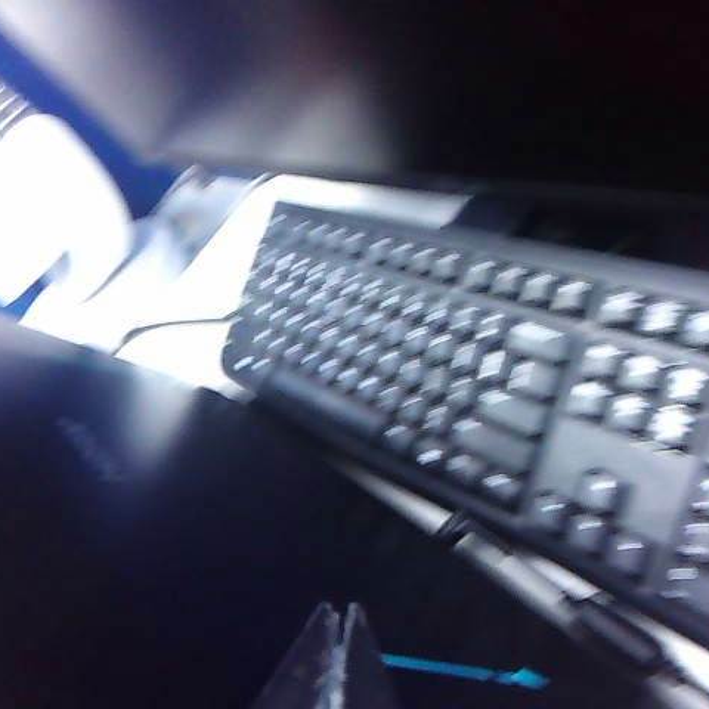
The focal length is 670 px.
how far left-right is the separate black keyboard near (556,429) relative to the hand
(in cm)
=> 7.4 right
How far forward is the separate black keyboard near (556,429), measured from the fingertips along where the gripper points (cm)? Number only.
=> 17.5
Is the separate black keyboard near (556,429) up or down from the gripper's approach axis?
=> down
